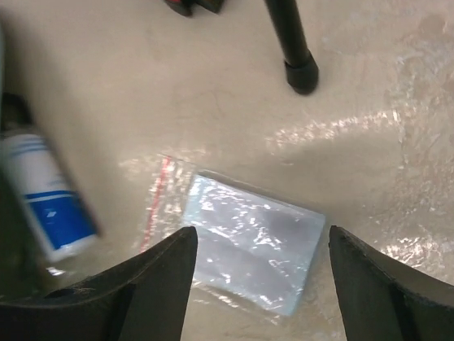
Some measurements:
Is the white plastic bottle at (59, 223) on the gripper's right or left side? Reply in plain English. Confirmed: left.
In this picture, how far from the camera is the white plastic bottle at (59, 223)? Reply in plain English. I'd say 202 millimeters.
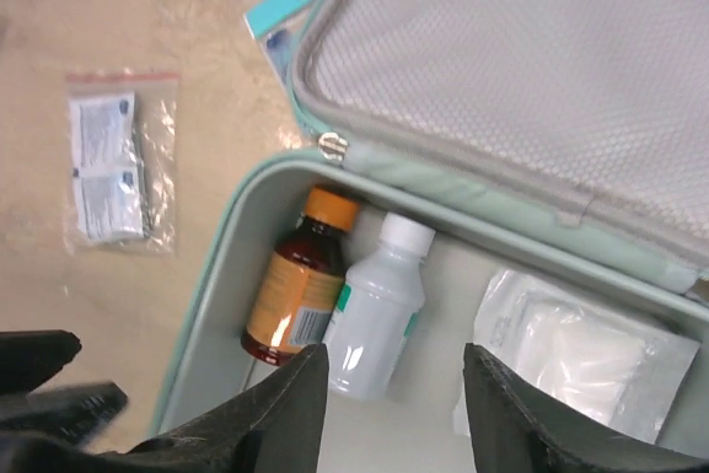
Is the brown bottle at (304, 283) on the gripper's right or left side? Reply in plain English. Confirmed: left.
In this picture, how far from the camera is the white bottle at (382, 295)? Reply in plain English. I'd say 250 millimeters.
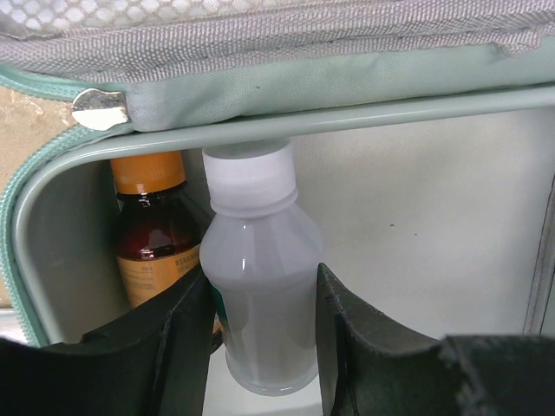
Is the orange cap at (145, 173) on the gripper's right or left side? Reply in plain English. Confirmed: left.
In this picture, how far from the camera is the orange cap at (145, 173)? Reply in plain English. I'd say 131 millimeters.
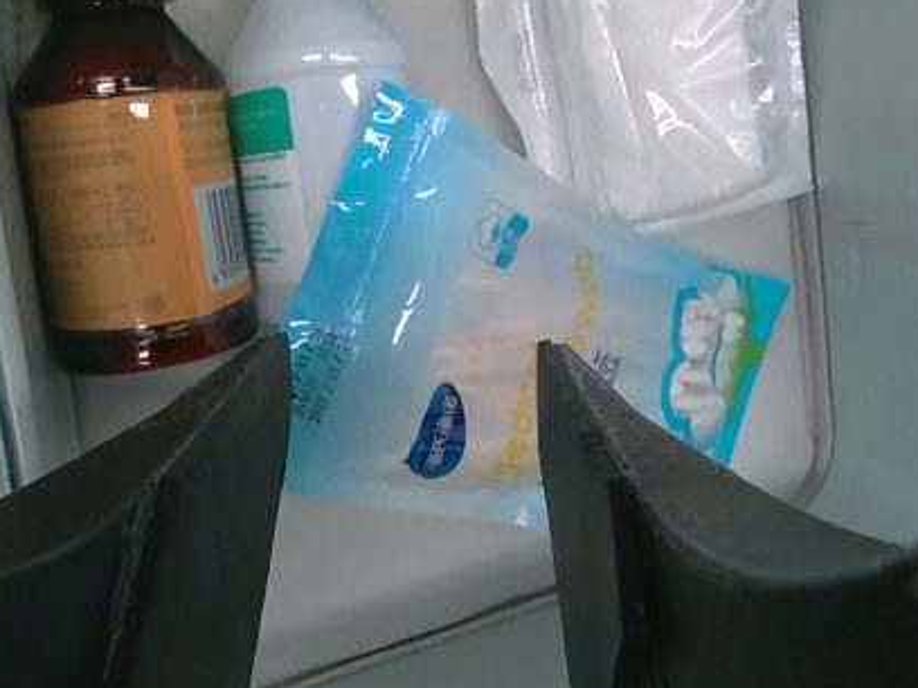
Is the brown bottle at (118, 100) on the gripper's right or left side? Reply in plain English. Confirmed: left.
In this picture, how far from the camera is the white bottle at (313, 59)? Reply in plain English. I'd say 196 millimeters.
